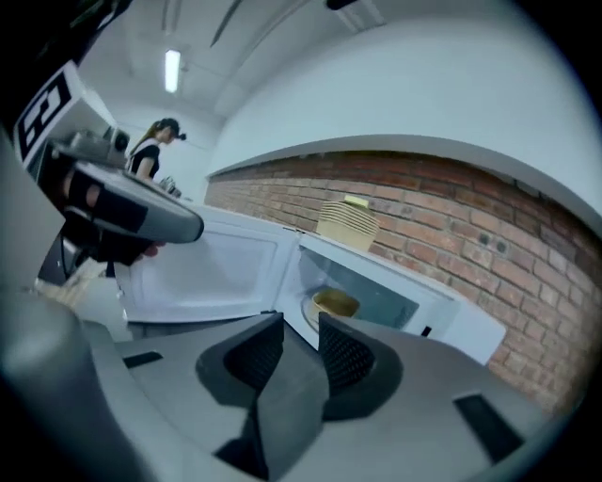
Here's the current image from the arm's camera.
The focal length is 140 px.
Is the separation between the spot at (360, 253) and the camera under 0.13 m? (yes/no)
No
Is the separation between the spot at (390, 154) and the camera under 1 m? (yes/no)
Yes
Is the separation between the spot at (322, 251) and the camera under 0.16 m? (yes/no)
No
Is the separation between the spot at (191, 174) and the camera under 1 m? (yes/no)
No
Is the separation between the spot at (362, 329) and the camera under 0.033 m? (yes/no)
No
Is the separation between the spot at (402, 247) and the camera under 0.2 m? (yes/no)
No
